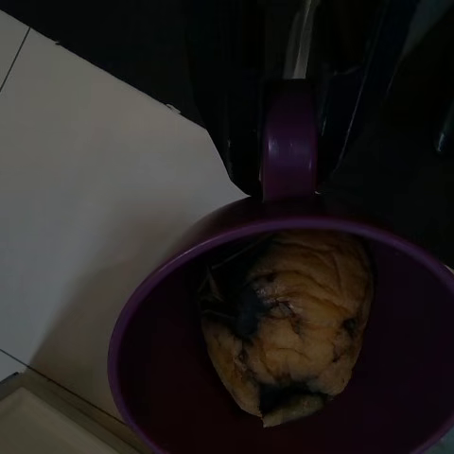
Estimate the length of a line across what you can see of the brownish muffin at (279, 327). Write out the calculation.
Real size ≈ 5.6 cm
Edges: (206, 346), (371, 305)
Size in pixels = √((371 - 206)² + (346 - 305)²) = 170 px
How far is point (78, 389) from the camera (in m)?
0.66
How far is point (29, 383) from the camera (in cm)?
57.3
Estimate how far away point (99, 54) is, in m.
0.61
